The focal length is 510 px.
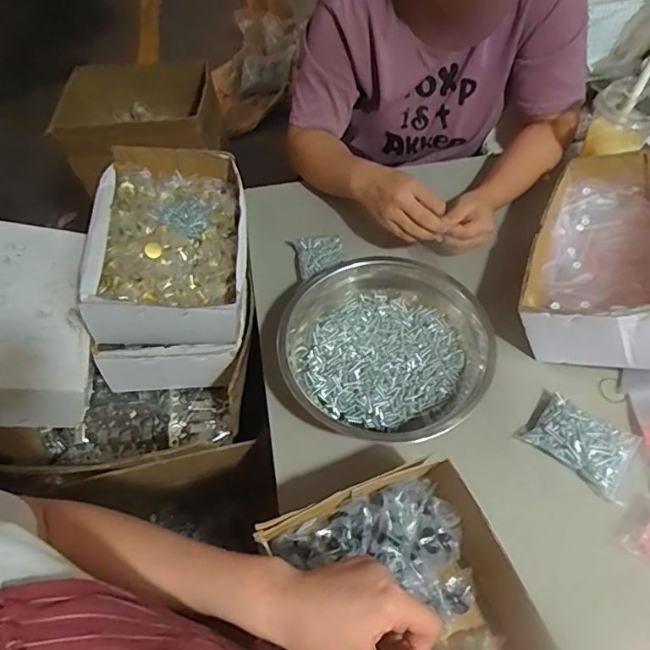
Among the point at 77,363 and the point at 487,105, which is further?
the point at 487,105

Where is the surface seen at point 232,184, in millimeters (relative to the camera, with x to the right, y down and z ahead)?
(-140, -212, 765)

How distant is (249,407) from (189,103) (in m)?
0.841

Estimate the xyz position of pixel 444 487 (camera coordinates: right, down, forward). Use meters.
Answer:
(0.123, 0.166, 0.521)

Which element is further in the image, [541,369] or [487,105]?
[487,105]

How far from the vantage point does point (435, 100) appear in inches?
31.67

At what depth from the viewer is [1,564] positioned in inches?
9.36

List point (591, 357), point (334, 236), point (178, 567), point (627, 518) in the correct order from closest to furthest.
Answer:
point (178, 567), point (627, 518), point (591, 357), point (334, 236)

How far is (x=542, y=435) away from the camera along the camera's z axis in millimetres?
581

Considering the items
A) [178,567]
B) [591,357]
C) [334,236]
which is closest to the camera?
[178,567]

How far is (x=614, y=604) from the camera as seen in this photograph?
0.507 metres

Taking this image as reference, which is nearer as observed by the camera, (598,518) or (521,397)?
(598,518)

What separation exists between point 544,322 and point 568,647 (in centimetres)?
33.4

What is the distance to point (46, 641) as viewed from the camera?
0.726 feet

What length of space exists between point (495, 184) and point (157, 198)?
0.511 meters

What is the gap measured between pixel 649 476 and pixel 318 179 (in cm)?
61.9

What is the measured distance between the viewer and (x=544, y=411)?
59.7 centimetres

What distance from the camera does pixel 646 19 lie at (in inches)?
37.92

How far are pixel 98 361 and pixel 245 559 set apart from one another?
1.324 ft

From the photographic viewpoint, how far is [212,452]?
0.674 metres

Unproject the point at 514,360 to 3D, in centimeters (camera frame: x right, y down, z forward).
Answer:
(23.8, 4.5, 63.9)

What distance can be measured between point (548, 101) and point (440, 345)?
0.423 m

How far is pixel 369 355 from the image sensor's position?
0.647 metres
